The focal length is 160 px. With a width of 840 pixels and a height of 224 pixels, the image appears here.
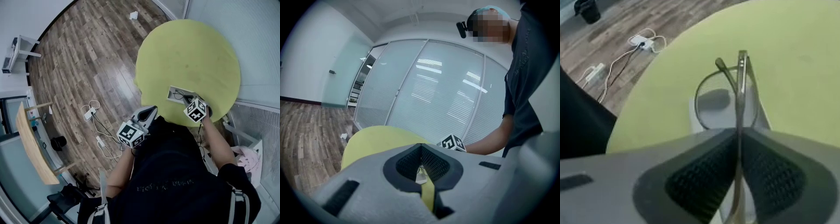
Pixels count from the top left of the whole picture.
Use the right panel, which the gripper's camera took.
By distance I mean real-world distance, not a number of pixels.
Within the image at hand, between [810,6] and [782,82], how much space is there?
0.868ft

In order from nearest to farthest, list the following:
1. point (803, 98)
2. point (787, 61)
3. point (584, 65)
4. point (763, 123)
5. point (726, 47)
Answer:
point (763, 123) → point (803, 98) → point (787, 61) → point (726, 47) → point (584, 65)

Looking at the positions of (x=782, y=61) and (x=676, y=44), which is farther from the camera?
(x=676, y=44)

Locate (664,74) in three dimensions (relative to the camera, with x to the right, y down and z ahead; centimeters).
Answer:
(-6.6, -6.5, 30.0)

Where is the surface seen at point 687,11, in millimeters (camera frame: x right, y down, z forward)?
(-165, -981, 1450)

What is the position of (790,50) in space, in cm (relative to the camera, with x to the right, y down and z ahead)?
(17.3, -10.9, 26.7)

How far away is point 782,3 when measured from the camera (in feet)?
1.03

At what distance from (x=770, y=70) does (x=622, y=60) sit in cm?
134.2

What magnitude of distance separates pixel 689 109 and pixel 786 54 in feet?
0.66

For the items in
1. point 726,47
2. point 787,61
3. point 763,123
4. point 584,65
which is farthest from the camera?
point 584,65

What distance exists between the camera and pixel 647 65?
1246 mm

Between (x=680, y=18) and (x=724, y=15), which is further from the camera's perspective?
(x=680, y=18)

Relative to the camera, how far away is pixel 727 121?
0.23 metres

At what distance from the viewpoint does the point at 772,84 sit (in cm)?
25.3

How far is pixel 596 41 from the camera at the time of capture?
145.6 cm

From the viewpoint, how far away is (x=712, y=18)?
33.5 centimetres

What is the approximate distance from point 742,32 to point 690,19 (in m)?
1.30

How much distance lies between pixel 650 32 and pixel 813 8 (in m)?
1.42

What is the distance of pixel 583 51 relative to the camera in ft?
4.68

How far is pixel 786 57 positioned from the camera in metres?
0.26

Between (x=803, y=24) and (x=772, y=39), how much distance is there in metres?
0.10

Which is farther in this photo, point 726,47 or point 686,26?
point 686,26

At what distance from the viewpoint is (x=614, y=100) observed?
1.17 m
